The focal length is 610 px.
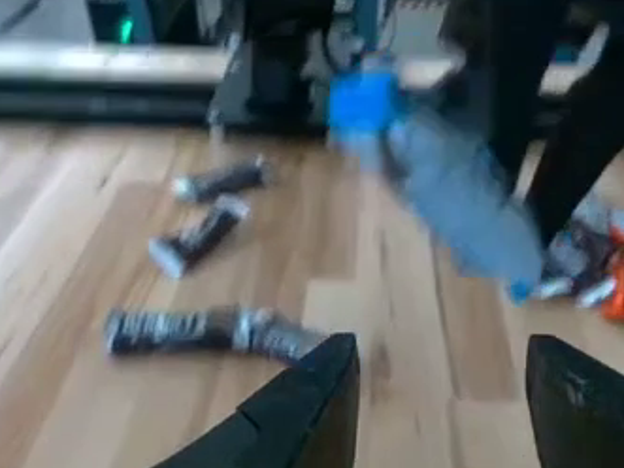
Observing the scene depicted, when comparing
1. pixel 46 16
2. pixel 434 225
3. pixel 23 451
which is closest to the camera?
pixel 434 225

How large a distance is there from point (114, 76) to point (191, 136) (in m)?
0.136

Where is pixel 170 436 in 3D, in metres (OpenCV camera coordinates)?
(-0.075, 0.109, 0.336)

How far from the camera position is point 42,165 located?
22.23 inches

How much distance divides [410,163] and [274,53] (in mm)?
448

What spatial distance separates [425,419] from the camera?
1.092 feet

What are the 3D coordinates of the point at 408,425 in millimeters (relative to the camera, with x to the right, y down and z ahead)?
(54, 106, 331)

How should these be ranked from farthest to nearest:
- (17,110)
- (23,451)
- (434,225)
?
(17,110)
(23,451)
(434,225)

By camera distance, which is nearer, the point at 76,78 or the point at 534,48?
the point at 534,48

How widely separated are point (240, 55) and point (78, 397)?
0.417 m

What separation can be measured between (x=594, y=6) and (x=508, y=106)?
1.41 inches

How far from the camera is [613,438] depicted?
67mm

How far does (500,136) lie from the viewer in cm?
16.6

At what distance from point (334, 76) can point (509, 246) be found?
1.520 feet

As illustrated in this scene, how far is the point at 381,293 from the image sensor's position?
41.6cm

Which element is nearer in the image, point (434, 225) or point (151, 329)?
point (434, 225)

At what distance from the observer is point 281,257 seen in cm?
45.1

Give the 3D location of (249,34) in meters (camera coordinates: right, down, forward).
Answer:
(-0.051, -0.172, 0.548)

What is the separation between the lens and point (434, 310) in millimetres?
400

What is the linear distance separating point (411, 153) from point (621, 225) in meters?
0.363

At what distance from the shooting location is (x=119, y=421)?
34.6 centimetres

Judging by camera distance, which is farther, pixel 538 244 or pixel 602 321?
pixel 602 321

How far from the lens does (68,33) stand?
3233 mm
